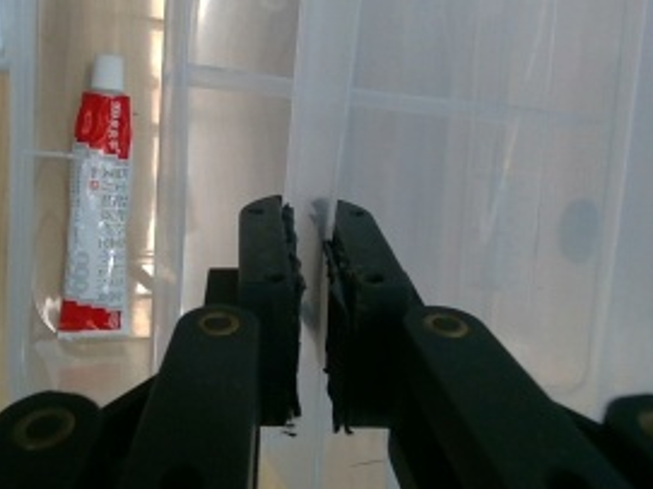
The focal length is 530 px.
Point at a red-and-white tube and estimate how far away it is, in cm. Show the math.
Location: (97, 213)
Edge pixels: (90, 330), (115, 57)
Apparent span = sqrt((115 - 90)^2 + (330 - 57)^2) = 274 px
Physical span ≈ 12.5 cm
Depth = focal length * physical span / apparent span = 530 * 12.5 / 274 = 24.2 cm
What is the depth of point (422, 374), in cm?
6.3
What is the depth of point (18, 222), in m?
0.24
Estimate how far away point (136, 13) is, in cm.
25.8
